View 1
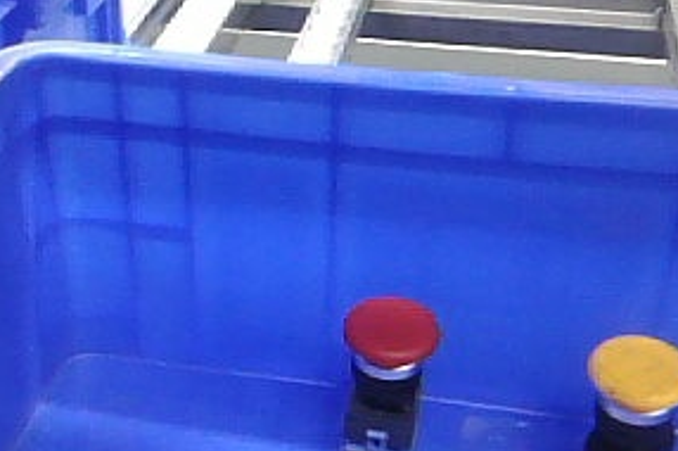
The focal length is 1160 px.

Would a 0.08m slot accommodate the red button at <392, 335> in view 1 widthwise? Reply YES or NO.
YES

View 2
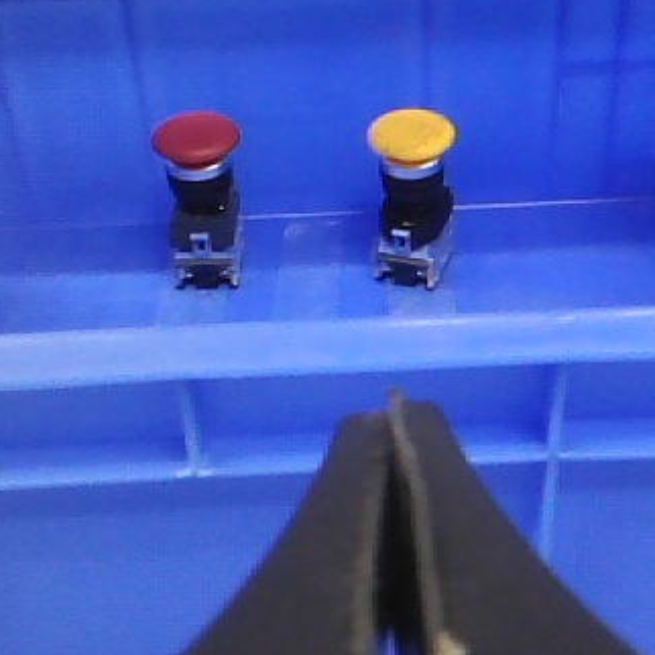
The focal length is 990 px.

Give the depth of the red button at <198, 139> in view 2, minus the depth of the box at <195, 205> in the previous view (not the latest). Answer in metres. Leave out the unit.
-0.07

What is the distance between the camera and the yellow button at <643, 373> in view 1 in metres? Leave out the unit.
0.42

